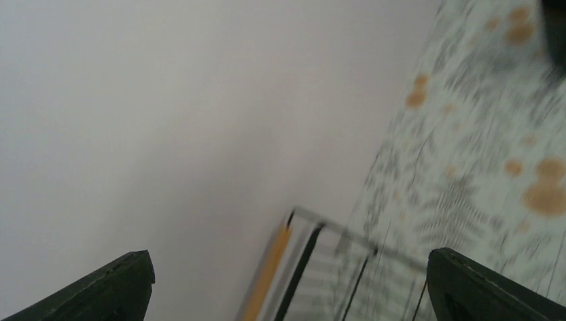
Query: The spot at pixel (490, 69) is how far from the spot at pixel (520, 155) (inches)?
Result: Around 6.4 in, point to point.
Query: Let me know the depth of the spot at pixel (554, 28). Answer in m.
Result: About 0.362 m from the camera.
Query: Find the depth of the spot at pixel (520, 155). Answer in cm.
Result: It's 41.1 cm away.
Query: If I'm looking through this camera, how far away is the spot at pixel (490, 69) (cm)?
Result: Looks like 48.5 cm.
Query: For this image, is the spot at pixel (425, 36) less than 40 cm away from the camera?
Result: No
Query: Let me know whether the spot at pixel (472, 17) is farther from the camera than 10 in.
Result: Yes
